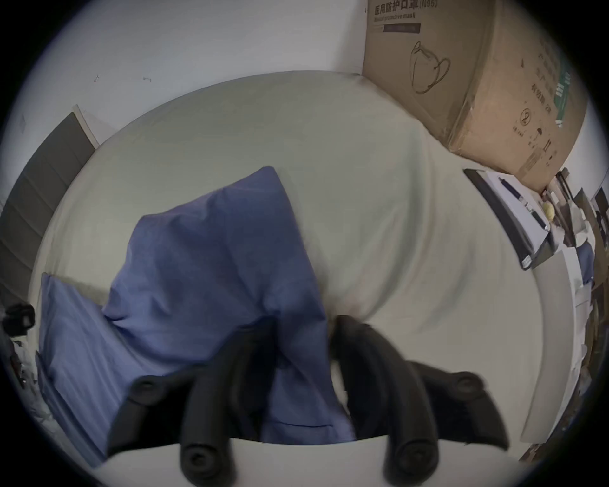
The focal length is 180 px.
Checking: how far is point [190, 126] from my camera right now? In cm, please.
=> 24.0 cm
How far does the camera sit from point [226, 283]? In cm, please.
=> 10.7 cm
what depth is point [277, 100] at
In cm, please.
=> 26.7 cm
I'm trying to tell which is farther from the camera, point [391, 296] or point [302, 108].
=> point [302, 108]
What depth would a depth sensor at the camera report for point [198, 212]? In cm, please.
=> 12.6 cm
What is the Euclidean distance between point [198, 212] and point [302, 108]? In cm, please.
=> 23.9 cm
